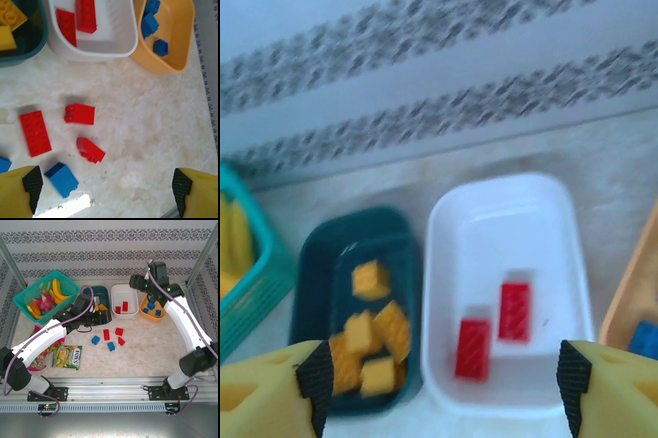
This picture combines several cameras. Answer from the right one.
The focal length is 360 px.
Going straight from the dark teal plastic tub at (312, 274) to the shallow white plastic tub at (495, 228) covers 252 mm.
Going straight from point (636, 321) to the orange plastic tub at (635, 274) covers 53 mm.
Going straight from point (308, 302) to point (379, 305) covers 90 mm.
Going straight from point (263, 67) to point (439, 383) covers 414 mm.
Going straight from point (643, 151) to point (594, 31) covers 157 mm.
